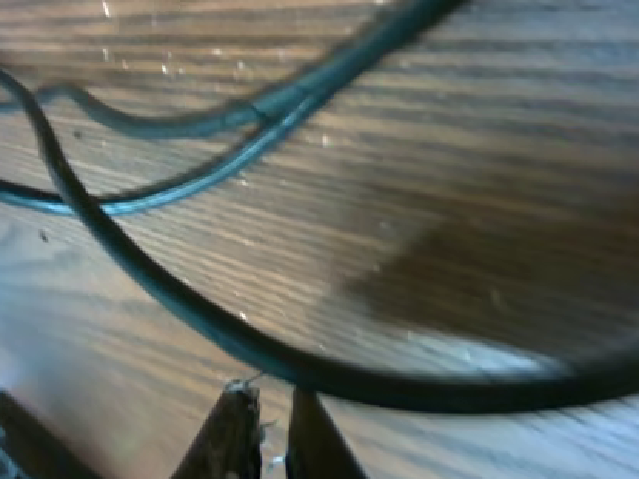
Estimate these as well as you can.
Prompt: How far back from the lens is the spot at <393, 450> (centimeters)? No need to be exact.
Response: 12

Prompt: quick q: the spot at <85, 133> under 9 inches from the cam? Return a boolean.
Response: true

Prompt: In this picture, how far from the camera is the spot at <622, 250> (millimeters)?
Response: 71

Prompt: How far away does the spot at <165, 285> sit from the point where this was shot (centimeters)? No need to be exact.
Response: 15

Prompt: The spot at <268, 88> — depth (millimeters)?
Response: 91

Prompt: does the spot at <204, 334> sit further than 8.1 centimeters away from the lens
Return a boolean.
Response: true

